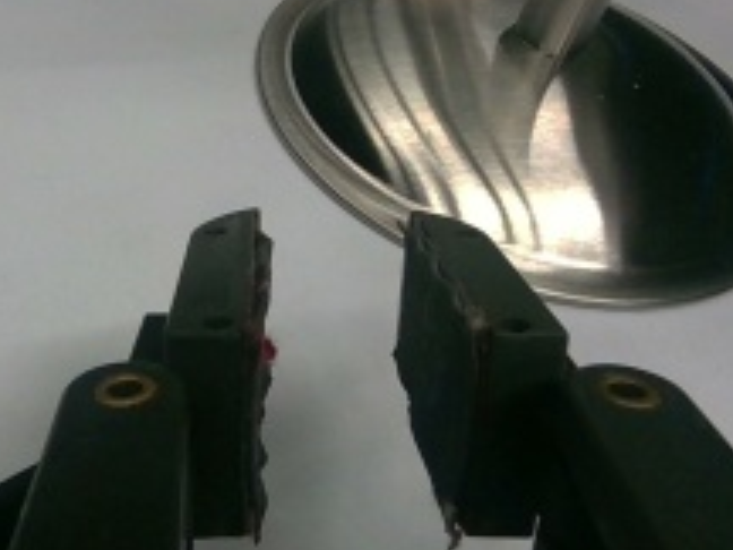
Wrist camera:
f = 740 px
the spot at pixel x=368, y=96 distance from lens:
193 millimeters.
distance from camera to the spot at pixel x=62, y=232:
147 millimeters.
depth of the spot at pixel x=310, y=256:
159 millimeters.
